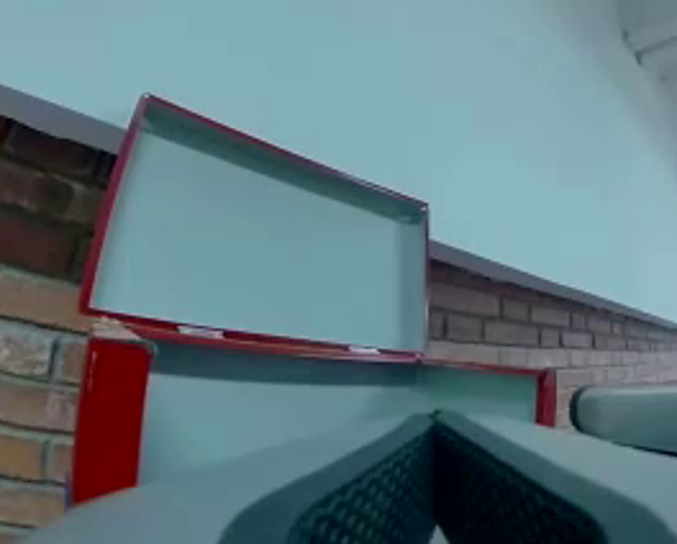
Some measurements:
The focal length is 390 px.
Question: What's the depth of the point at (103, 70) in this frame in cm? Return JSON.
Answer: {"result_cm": 32.9}

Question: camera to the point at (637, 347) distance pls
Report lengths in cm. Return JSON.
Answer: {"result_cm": 136.9}

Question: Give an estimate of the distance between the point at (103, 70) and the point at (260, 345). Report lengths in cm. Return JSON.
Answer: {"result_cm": 29.5}

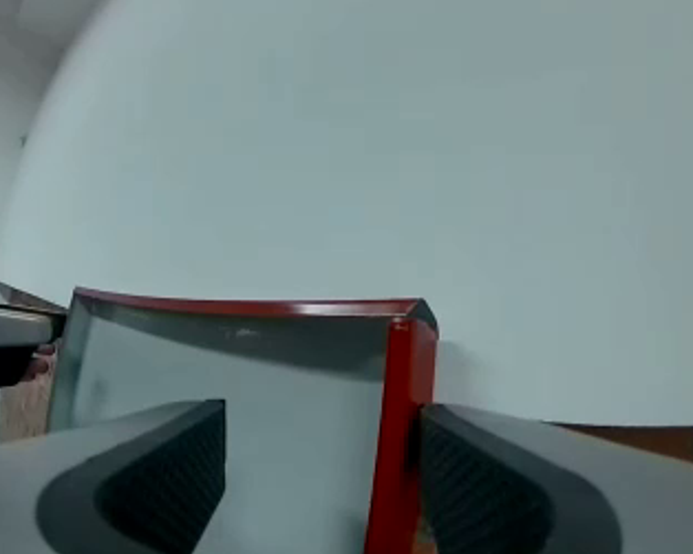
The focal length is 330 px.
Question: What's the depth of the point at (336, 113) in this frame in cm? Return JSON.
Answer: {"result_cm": 18.4}

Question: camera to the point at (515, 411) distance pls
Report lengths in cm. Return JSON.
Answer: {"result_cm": 11.8}

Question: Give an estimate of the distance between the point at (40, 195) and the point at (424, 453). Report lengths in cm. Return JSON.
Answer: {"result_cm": 106.3}

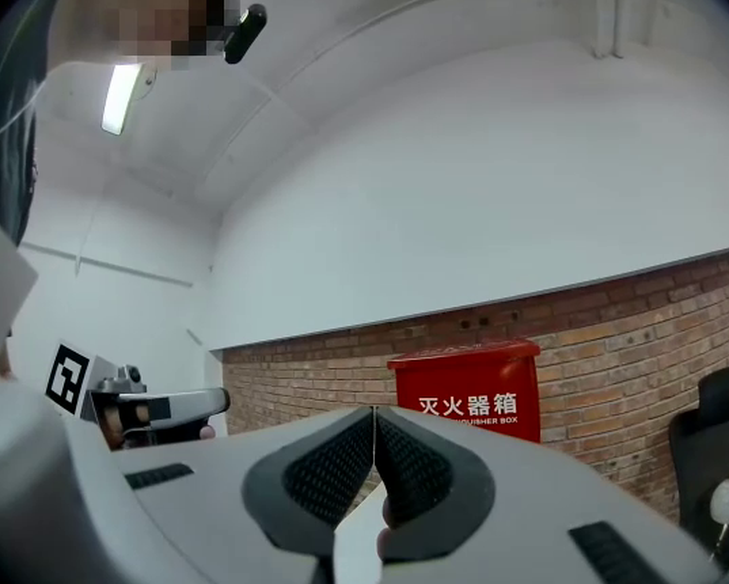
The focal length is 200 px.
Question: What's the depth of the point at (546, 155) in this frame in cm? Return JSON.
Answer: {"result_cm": 56.3}

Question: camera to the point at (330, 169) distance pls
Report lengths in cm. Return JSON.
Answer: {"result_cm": 124.0}

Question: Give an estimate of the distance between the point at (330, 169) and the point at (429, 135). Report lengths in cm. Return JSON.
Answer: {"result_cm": 65.9}

